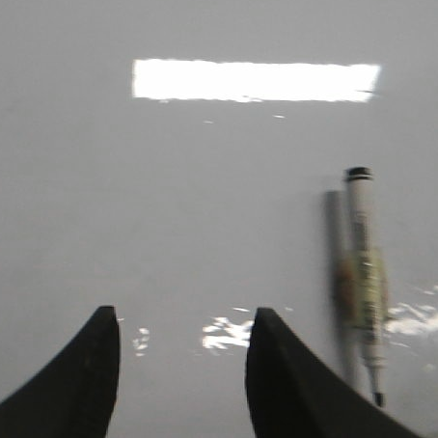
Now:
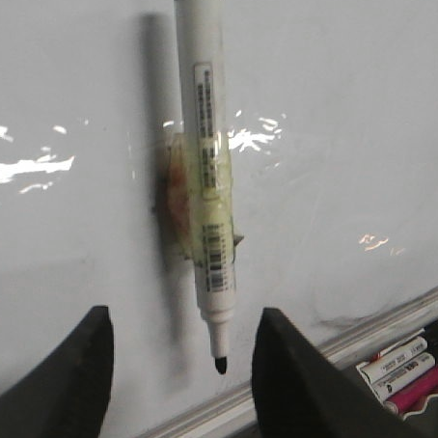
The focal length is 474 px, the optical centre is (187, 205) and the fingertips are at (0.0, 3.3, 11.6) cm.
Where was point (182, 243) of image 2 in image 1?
[353, 319]
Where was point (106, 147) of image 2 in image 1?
[303, 257]
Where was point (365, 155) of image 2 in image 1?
out of view
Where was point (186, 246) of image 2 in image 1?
[354, 319]
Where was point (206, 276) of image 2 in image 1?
[364, 335]
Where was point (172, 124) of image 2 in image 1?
[344, 248]
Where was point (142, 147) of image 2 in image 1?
[325, 260]
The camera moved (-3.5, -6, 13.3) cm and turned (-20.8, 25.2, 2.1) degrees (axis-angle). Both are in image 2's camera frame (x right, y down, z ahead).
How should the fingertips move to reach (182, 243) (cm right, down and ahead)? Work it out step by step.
In image 1: (353, 319)
Lens distortion: small
Without the rotation = (353, 319) rotated by (20.8, -25.2, -2.1) degrees = (136, 138)
Shift in y = 138 − 243 = -105 px
Pixels from centre = 138 − 205 = -67 px
Depth = (focal length × move down − pixels from centre × move ahead) / shift = (474 × (-6) − (-67) × 13.3) / (-105) = (-2844 − (-891.1)) / (-105) = -1952.9 / (-105) = 18.6 cm
Right of the camera = (x − centre x) × depth / focal length = (182 − 187) × 18.6 / 474 = -0.2 cm
Down from the camera = (y − centre y) × depth / focal length = (243 − 205) × 18.6 / 474 = 1.5 cm
From the fingertips = (right, down, depth) − fingertips = (-0.2, 1.5, 18.6) − (0.0, 3.3, 11.6) = (-0.2, -1.8, 7.0) cm
Would the fingertips close on that exact spot? no
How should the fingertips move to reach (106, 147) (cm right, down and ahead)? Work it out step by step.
In image 1: (303, 257)
Lens distortion: small
Without the rotation = (303, 257) rotated by (20.8, -25.2, -2.1) degrees = (87, 79)
Shift in y = 79 − 147 = -68 px
Pixels from centre = 79 − 205 = -126 px
Depth = (focal length × move down − pixels from centre × move ahead) / shift = (474 × (-6) − (-126) × 13.3) / (-68) = (-2844 − (-1675.8)) / (-68) = -1168.2 / (-68) = 17.2 cm
Right of the camera = (x − centre x) × depth / focal length = (106 − 187) × 17.2 / 474 = -2.9 cm
Down from the camera = (y − centre y) × depth / focal length = (147 − 205) × 17.2 / 474 = -2.1 cm
From the fingertips = (right, down, depth) − fingertips = (-2.9, -2.1, 17.2) − (0.0, 3.3, 11.6) = (-2.9, -5.4, 5.6) cm
Would the fingertips close on that exact spot? no
